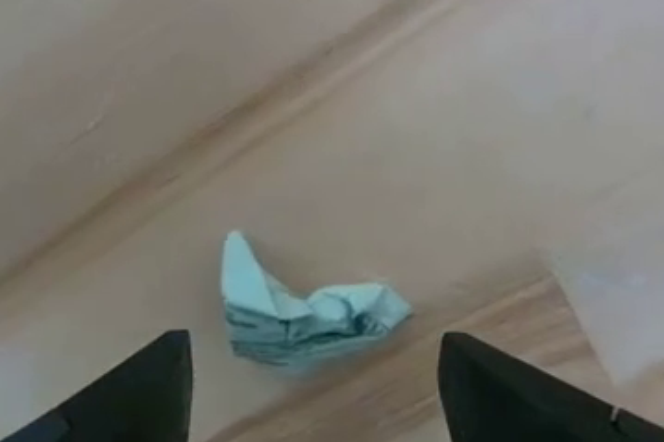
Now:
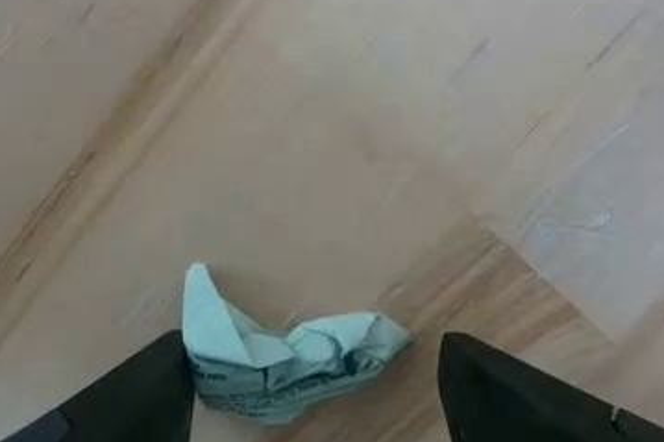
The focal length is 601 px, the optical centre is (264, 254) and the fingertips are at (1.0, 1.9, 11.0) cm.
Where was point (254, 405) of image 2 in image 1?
[276, 354]
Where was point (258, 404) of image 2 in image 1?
[279, 353]
